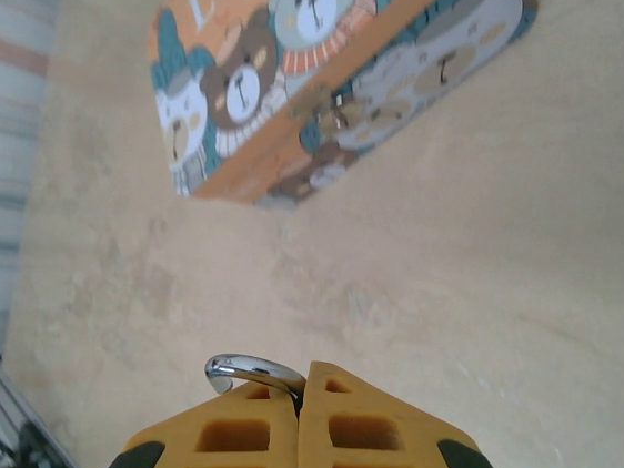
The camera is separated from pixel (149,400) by 13.9 in.
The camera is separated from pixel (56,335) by 19.9 in.
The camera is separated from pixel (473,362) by 7.4 in.
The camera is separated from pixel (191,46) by 9.0 in.
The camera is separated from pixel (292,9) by 7.0 in.
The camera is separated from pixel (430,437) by 2.6 in.
